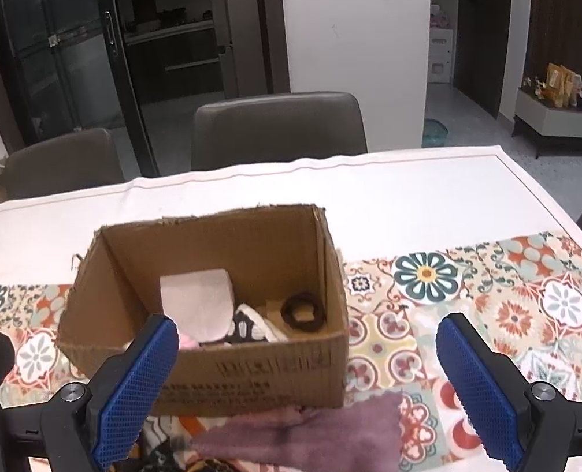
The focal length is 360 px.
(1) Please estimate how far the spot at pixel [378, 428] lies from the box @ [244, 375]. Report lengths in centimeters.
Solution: 14.9 cm.
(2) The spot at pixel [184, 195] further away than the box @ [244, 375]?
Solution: Yep.
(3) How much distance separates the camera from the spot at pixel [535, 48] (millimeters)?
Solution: 1830 mm.
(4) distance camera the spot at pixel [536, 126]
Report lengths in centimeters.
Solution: 194.7 cm.
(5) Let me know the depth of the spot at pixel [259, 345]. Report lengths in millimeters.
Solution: 228 mm.
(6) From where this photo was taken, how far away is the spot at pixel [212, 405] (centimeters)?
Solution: 30.2 cm.
